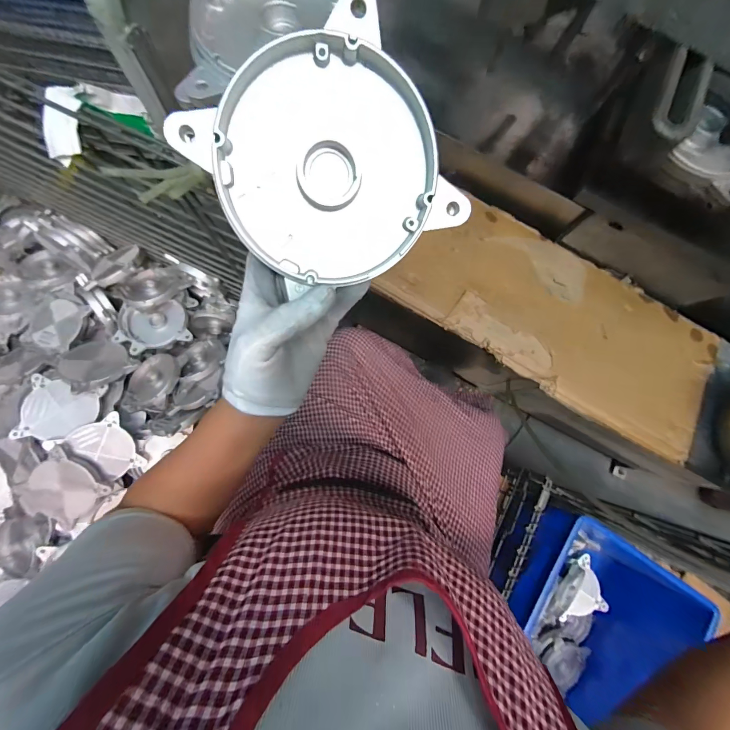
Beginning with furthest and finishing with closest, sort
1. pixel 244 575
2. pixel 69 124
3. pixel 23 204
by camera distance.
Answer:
pixel 23 204
pixel 69 124
pixel 244 575

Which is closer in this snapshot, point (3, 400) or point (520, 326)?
point (520, 326)

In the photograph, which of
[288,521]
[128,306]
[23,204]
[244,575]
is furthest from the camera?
[23,204]

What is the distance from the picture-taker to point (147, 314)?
2.743ft

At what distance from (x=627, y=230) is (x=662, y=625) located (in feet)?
3.768

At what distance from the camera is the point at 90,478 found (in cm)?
74.3

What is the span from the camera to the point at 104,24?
27.7 cm

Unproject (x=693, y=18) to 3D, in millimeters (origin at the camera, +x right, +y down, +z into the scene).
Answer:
(205, -216, 209)

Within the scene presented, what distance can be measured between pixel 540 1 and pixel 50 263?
126.2 centimetres

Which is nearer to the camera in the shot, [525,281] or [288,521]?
[288,521]

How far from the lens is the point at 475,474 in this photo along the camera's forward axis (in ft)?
1.890

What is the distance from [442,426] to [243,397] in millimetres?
426

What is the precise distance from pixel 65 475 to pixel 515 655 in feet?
2.928

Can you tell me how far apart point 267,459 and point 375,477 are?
0.164 m

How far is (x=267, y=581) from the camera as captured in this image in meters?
0.203

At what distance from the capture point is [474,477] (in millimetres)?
571

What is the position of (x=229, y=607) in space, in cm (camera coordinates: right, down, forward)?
(-7.6, 13.6, 18.8)

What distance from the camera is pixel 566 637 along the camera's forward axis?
3.286 ft

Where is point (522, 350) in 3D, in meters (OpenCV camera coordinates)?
(0.213, -0.019, 0.452)

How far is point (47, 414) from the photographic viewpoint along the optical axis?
74.1 centimetres

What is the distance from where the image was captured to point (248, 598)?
0.193m

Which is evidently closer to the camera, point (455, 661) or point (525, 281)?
point (455, 661)

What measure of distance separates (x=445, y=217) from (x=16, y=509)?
1146 mm
